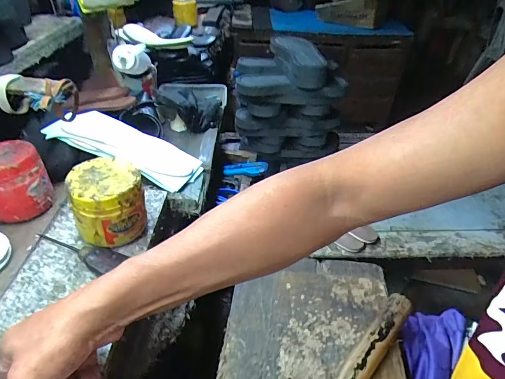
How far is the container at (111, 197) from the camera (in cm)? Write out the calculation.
Endpoints: (106, 157), (106, 248)
Actual size ≈ 12.8 cm
Size in pixels = 248 - 157 = 91 px
Focal length ≈ 350 px
Depth = focal length · actual size / size in pixels = 350 · 12.8 / 91 = 49.2 cm
